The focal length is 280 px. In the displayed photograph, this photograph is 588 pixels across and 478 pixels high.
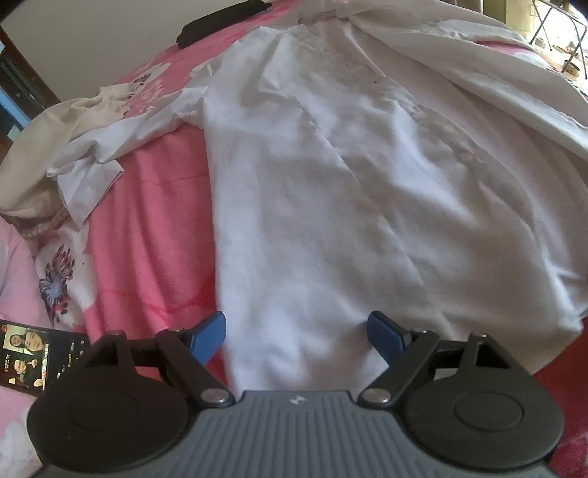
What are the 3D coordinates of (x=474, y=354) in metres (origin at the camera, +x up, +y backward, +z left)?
(-0.034, -0.071, -0.058)

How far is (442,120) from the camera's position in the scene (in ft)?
0.669

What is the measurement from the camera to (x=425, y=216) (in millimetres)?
169

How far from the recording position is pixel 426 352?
79mm

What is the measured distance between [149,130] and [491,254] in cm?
41.0

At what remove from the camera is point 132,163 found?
31.6 centimetres

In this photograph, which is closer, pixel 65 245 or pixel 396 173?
pixel 396 173

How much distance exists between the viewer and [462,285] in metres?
0.144

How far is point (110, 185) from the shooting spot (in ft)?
1.018

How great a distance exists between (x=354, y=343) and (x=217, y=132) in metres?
0.250

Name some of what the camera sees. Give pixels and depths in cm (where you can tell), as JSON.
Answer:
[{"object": "phone", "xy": [33, 353]}, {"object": "beige garment", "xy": [44, 146]}, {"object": "white shirt", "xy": [330, 183], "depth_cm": 20.3}, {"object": "pink bedspread", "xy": [154, 220], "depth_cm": 24.7}]

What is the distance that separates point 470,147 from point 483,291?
0.124m

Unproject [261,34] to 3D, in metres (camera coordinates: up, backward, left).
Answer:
(0.407, -0.395, 0.065)

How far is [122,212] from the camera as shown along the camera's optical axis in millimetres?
275

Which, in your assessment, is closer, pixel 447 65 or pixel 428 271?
pixel 428 271

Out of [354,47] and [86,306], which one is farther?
[354,47]

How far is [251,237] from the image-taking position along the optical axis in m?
0.202

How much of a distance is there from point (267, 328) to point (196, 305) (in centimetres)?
6.2
